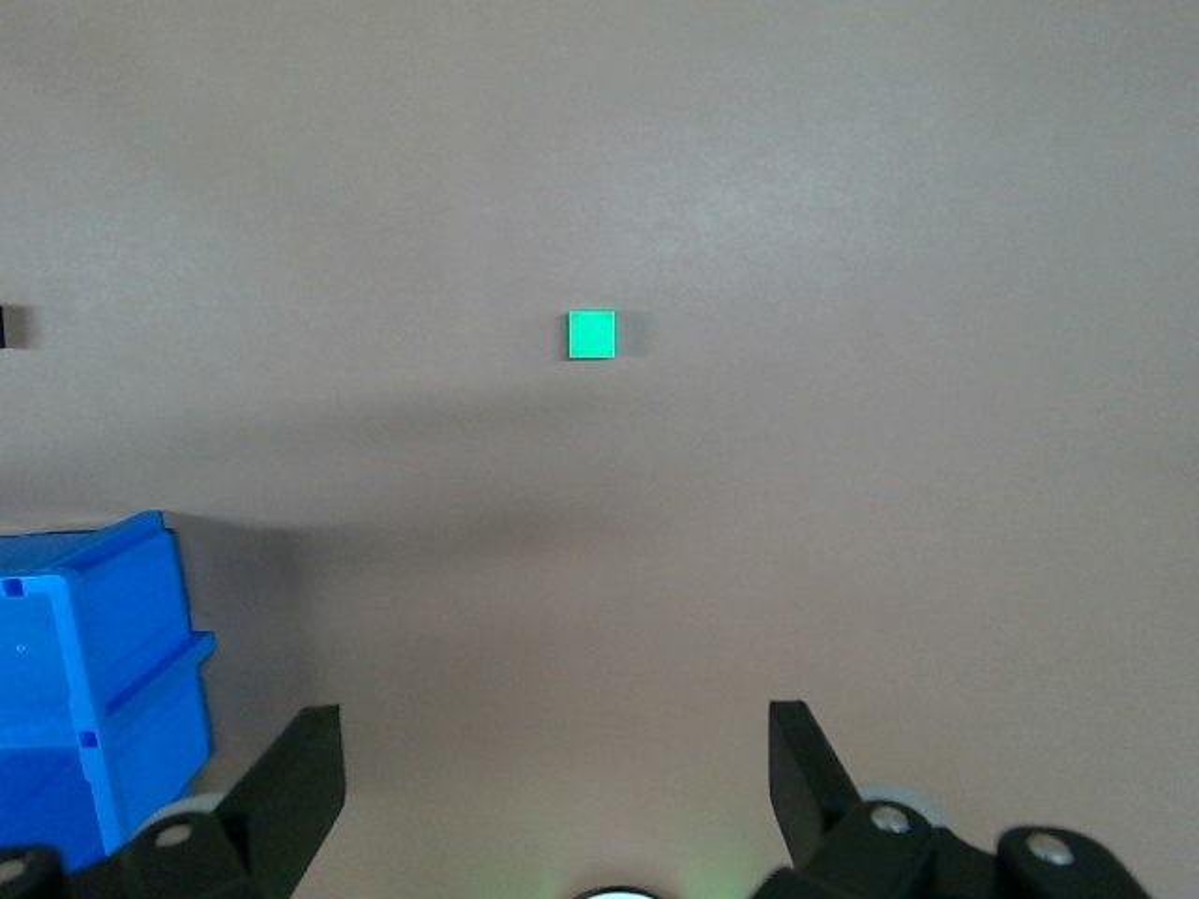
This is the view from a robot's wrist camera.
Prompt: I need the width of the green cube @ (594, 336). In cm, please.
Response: 3.5 centimeters

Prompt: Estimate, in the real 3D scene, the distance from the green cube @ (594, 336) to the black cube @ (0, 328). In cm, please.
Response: 49.1 centimeters

